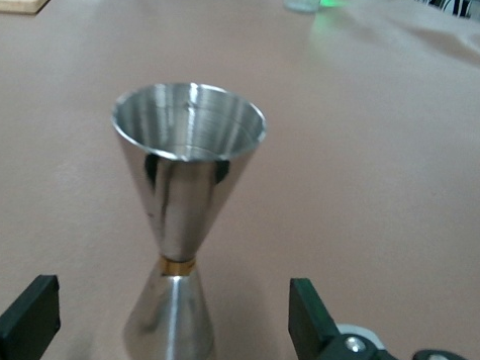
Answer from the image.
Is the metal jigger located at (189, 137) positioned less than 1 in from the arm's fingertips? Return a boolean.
False

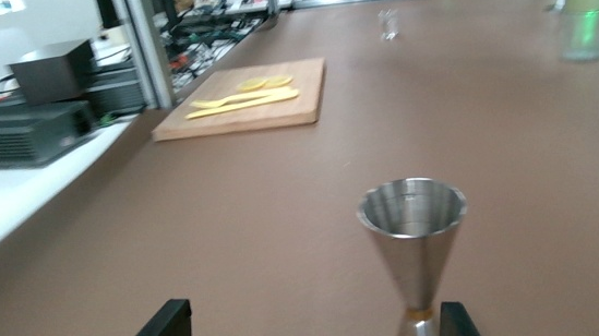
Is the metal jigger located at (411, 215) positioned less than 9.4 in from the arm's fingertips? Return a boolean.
True

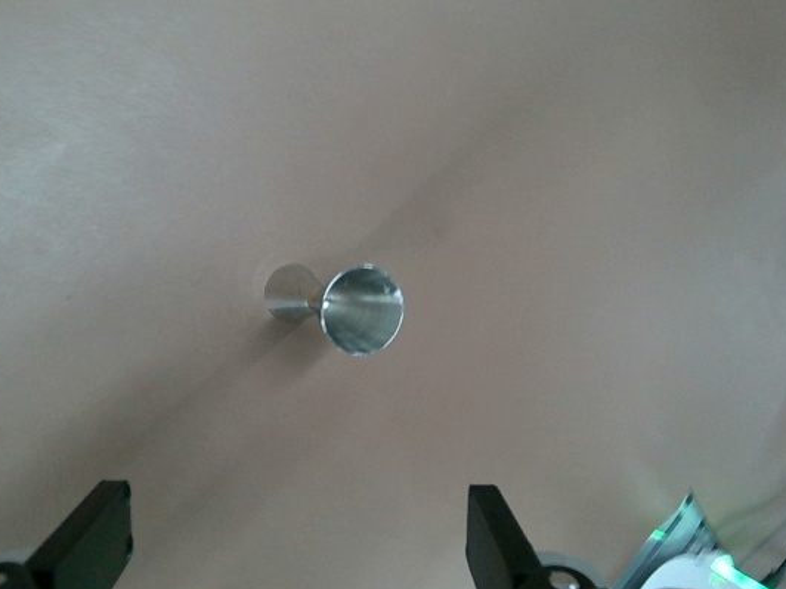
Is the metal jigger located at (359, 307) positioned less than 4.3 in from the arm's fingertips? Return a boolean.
False

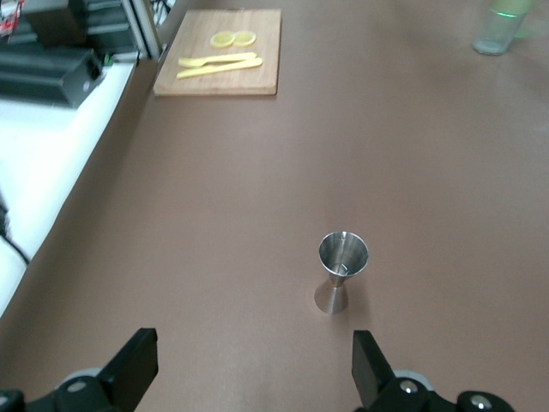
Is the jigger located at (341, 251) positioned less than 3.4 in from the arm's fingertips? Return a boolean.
False

